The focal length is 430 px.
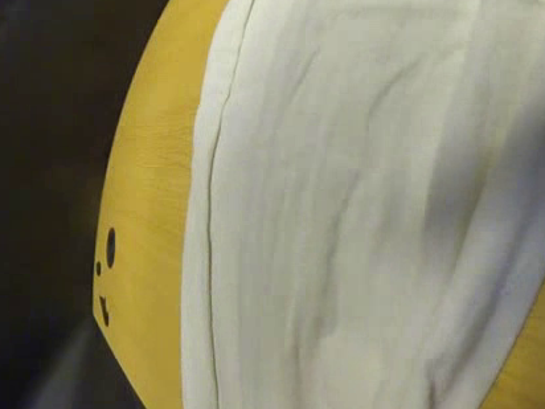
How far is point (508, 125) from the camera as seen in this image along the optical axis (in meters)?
0.11

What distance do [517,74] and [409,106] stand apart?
0.150 ft

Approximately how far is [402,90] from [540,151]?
6.5cm

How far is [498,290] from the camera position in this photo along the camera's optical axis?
0.337ft

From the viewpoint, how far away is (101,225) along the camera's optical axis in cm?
65.9

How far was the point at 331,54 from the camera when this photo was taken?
0.19 meters

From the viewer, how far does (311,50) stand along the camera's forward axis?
0.20 meters

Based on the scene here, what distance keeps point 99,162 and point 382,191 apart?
0.62 metres

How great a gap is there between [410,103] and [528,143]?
0.181ft

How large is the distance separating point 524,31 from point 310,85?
10.6cm

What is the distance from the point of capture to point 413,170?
0.459 feet

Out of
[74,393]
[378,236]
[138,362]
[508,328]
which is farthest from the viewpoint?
[74,393]

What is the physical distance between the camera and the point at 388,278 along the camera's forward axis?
14.2 centimetres

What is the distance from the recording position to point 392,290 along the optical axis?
0.14m

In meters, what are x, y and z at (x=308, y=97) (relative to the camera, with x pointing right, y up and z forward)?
(0.014, 0.058, 0.196)

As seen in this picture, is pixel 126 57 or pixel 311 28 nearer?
pixel 311 28

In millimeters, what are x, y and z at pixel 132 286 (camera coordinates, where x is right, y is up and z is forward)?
(-159, -92, 448)

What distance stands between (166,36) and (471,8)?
0.53 metres

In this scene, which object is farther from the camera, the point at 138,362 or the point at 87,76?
the point at 87,76

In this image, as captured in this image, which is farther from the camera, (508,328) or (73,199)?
(73,199)

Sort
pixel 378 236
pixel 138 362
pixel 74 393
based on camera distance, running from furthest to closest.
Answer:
pixel 74 393 → pixel 138 362 → pixel 378 236

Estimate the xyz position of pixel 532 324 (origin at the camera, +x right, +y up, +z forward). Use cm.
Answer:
(7.1, -3.6, 9.6)

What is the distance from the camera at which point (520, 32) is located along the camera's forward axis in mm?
106
